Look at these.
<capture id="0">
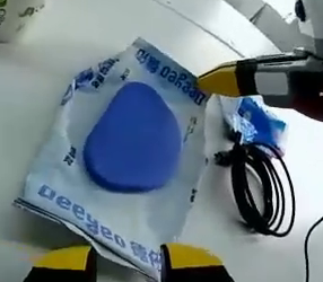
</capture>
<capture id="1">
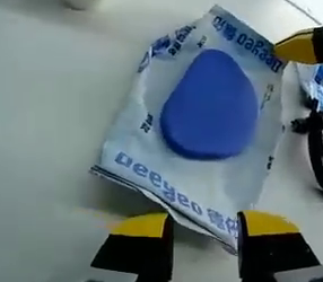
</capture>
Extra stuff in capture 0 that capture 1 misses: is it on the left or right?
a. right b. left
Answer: a
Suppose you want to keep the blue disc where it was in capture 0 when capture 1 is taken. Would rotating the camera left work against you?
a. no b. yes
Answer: b
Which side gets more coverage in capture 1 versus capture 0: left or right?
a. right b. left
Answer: b
